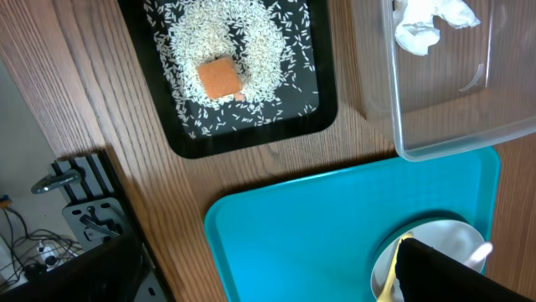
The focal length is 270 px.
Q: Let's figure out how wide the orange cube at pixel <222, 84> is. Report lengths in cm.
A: The orange cube at pixel <222, 84> measures 3.6 centimetres across.
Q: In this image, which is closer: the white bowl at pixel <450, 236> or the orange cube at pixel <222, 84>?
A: Of the white bowl at pixel <450, 236> and the orange cube at pixel <222, 84>, the lower depth value goes to the orange cube.
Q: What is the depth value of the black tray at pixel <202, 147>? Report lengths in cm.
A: In this image, the depth of the black tray at pixel <202, 147> is roughly 32.5 centimetres.
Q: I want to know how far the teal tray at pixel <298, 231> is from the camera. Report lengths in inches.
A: The camera is separated from the teal tray at pixel <298, 231> by 15.5 inches.
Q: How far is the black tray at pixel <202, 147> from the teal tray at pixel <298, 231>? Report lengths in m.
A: The direct distance between the black tray at pixel <202, 147> and the teal tray at pixel <298, 231> works out to 0.184 metres.
